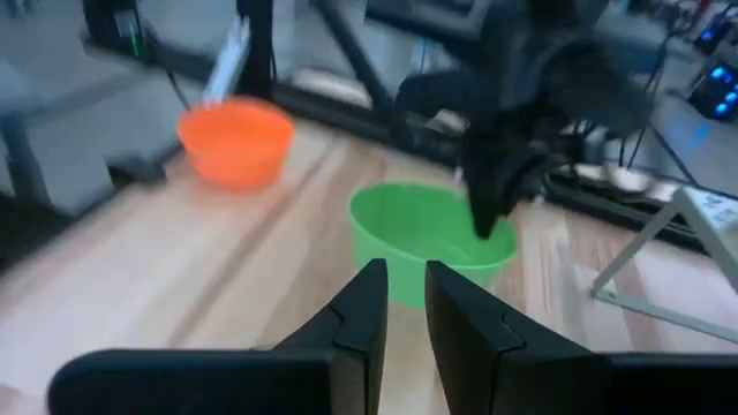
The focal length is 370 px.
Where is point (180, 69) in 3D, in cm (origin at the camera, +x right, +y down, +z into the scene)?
(-27.6, -20.3, 53.7)

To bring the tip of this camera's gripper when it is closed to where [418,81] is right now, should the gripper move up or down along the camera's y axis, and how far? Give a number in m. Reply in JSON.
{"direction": "up", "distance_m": 0.101}

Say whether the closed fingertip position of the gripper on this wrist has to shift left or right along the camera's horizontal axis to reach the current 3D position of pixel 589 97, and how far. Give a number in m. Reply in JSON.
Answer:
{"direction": "right", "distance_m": 0.125}

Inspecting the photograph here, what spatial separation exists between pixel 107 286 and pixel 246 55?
32.7cm

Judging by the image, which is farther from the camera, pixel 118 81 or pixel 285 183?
pixel 118 81

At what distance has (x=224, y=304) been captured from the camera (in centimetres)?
29.4

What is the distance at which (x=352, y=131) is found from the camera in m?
0.52

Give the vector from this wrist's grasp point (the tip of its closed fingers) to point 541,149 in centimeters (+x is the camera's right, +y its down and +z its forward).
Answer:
(11.1, -6.3, 16.0)

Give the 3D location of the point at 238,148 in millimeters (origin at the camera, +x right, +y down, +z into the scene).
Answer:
(-156, -73, 437)

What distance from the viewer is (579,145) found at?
0.29 m

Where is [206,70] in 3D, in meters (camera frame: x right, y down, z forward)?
(-0.240, -0.203, 0.542)

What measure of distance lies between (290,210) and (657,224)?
0.34 metres

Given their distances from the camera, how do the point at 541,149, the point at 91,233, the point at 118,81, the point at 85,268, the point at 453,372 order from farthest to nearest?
the point at 118,81 > the point at 91,233 > the point at 85,268 > the point at 541,149 > the point at 453,372

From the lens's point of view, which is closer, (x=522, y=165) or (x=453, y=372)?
(x=453, y=372)

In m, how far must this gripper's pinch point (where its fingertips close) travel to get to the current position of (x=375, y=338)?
0.04

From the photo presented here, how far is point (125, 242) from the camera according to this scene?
31.9 centimetres

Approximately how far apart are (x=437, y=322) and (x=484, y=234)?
0.687ft

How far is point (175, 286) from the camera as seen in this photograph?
0.30m

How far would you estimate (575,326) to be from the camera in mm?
348

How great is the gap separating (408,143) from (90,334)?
390mm

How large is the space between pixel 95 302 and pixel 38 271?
0.06m

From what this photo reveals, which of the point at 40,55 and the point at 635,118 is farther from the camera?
the point at 40,55

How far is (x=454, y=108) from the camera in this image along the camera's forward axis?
21.6 centimetres

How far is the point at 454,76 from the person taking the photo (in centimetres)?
21.9

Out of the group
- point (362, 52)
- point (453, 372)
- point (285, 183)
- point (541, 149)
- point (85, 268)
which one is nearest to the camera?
point (453, 372)

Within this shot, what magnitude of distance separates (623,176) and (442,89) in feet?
1.58

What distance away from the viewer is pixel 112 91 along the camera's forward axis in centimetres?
186.4
